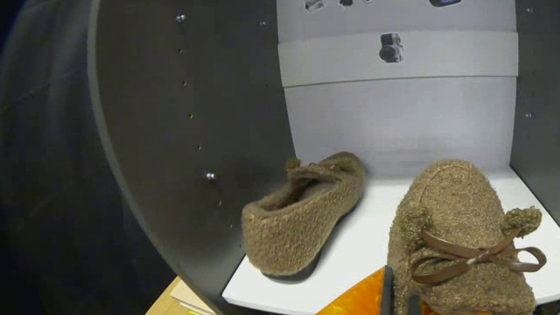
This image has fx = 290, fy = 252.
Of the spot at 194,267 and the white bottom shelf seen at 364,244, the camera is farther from the white bottom shelf seen at 364,244.
